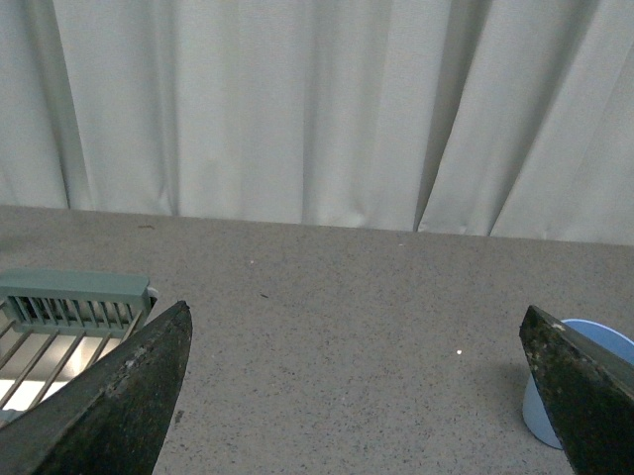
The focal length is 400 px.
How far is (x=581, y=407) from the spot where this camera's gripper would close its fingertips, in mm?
51

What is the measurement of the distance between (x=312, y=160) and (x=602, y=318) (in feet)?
1.50

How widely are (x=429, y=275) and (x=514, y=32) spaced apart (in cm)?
33.6

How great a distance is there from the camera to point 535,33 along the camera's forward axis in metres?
0.51

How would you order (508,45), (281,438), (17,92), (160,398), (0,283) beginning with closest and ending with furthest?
(160,398), (281,438), (0,283), (508,45), (17,92)

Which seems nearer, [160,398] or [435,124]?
[160,398]

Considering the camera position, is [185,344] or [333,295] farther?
[333,295]

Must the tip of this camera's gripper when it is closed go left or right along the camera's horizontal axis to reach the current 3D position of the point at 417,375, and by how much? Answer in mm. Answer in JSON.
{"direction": "right", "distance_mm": 97}

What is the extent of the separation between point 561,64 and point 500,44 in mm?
94

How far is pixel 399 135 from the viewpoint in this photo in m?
0.58

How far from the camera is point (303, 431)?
36.0cm

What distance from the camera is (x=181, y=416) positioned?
36.4cm

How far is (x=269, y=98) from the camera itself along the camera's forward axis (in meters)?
0.55

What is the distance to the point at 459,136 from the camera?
568mm

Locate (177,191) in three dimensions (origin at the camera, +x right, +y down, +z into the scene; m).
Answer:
(-0.228, -0.085, 0.647)

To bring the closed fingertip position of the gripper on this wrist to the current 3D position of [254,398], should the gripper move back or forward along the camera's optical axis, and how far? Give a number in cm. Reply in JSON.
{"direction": "forward", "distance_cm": 28.3}

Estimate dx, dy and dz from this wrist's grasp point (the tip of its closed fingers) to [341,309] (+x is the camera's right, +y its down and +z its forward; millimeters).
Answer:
(20, 65, 399)

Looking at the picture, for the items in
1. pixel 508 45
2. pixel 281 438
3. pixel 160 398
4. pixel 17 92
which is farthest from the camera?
pixel 17 92

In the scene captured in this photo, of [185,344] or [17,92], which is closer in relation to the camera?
[185,344]

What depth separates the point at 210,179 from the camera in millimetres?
629

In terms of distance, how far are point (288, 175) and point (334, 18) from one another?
22.7 centimetres

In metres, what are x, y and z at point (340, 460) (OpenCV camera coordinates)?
(0.020, 0.189, 0.341)

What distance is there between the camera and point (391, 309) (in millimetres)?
506

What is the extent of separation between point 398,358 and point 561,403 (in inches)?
14.55

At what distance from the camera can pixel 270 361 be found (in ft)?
1.39

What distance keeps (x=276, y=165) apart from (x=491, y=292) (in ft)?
1.19

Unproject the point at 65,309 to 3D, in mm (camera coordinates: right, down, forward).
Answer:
(-307, 81, 480)
